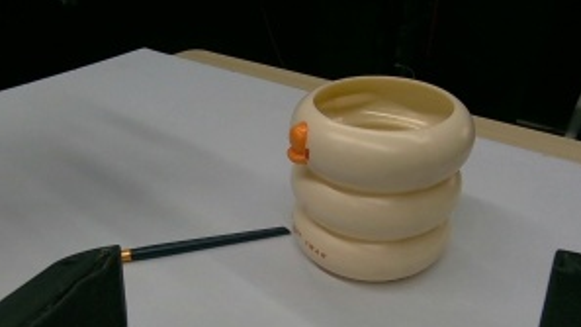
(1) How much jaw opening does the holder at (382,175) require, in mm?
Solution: approx. 94 millimeters
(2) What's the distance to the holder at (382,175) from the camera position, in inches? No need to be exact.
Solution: approx. 8 inches
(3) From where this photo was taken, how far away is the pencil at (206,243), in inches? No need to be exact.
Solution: approx. 12 inches
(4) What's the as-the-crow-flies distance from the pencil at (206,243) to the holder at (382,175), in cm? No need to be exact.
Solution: approx. 14 centimeters
